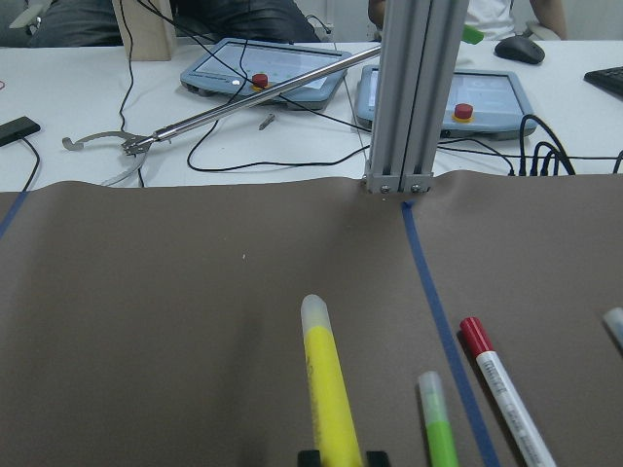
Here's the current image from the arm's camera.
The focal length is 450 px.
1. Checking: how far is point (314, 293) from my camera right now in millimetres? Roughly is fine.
385 millimetres.
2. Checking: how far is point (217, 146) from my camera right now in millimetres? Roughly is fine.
748 millimetres.
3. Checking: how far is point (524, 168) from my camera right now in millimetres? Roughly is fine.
618 millimetres.
